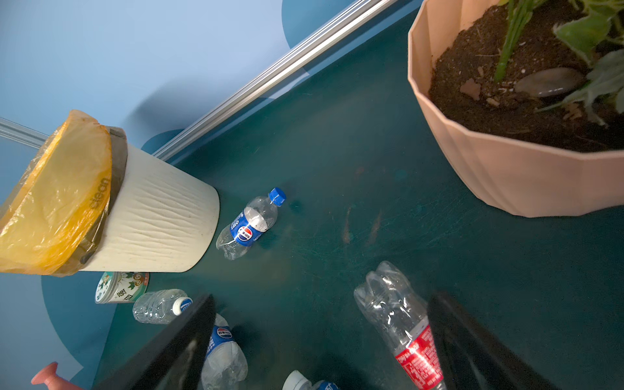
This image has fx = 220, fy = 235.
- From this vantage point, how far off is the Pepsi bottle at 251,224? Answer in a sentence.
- The estimated depth of the Pepsi bottle at 251,224 from the camera is 40 centimeters.
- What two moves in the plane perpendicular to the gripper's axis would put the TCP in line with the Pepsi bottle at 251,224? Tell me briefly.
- Move 12 centimeters to the left and 15 centimeters down.
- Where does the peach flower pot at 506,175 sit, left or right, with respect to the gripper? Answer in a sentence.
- To reach the peach flower pot at 506,175, the hand has to go right.
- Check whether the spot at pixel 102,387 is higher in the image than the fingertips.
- No.
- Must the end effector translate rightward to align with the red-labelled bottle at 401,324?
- Yes
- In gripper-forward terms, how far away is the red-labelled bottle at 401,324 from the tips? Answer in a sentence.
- The axial distance from the jaws to the red-labelled bottle at 401,324 is 7 centimeters.
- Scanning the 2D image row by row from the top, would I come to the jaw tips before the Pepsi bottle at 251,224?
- No.
